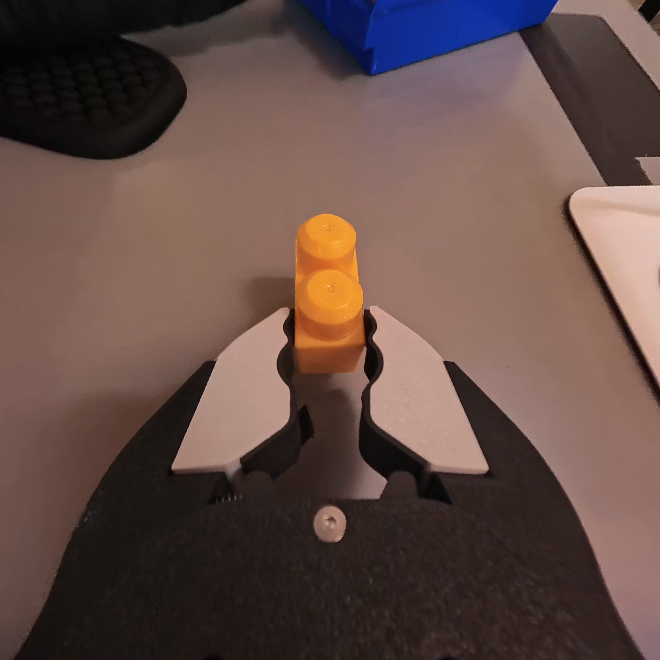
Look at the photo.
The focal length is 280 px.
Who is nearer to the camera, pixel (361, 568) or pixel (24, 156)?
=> pixel (361, 568)
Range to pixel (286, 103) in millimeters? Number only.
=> 257
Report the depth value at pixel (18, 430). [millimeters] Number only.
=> 149
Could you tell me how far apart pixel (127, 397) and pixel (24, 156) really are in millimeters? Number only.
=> 215
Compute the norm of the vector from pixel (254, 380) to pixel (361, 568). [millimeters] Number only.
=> 55
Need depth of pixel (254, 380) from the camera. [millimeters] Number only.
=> 86
